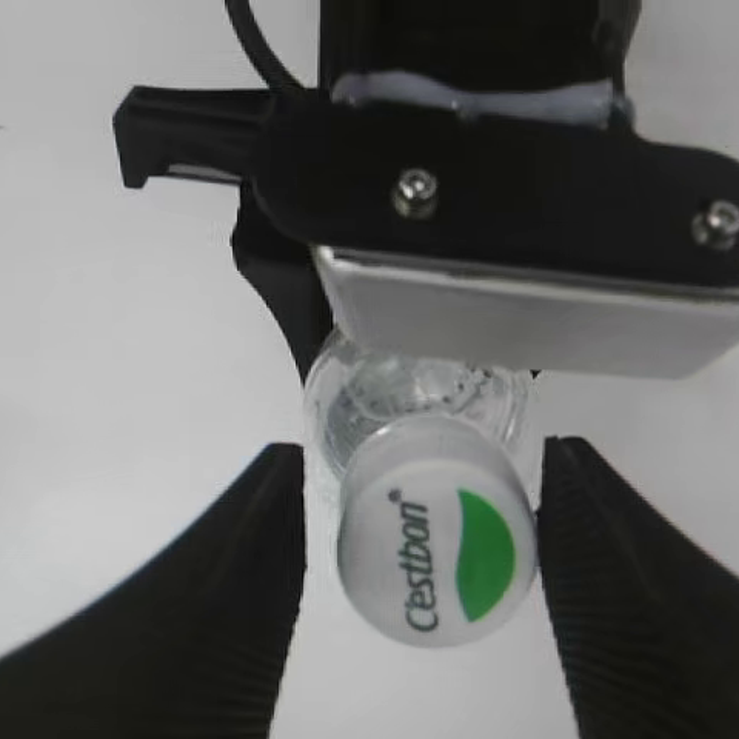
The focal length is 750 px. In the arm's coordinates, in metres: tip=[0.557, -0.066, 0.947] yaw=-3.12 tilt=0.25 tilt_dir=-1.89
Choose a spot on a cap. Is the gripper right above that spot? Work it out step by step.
Cap: pixel (433, 533)
Where the gripper would land: (426, 499)
Error right in the picture ≈ 0.000 m
Error up in the picture ≈ -0.002 m
Picture right, in the arm's axes = (cos(yaw), sin(yaw)) = (cos(-3.12), sin(-3.12)) = (-1.000, -0.022)
Picture up, in the arm's axes = (-sin(yaw), cos(yaw)) = (0.022, -1.000)
Move = error right × picture right + error up × picture up = 0.000 × (-1.000, -0.022) + (-0.002) × (0.022, -1.000) = (0.000, 0.002) m
Target = tip + move = (0.557, -0.066) + (0.000, 0.002) = (0.557, -0.064) m
Length of the move = √(0.000² + 0.002²) = 0.002 m
Lined up (within 0.02 m)? 0.002 < 0.02, so yes
